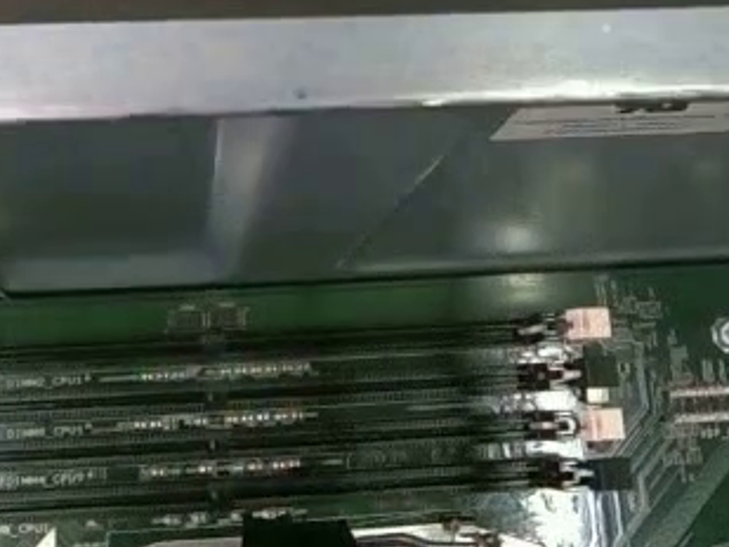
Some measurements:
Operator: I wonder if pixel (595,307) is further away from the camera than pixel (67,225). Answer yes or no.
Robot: yes
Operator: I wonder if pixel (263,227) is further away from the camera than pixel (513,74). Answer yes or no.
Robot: yes
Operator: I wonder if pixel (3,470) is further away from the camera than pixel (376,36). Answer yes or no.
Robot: yes
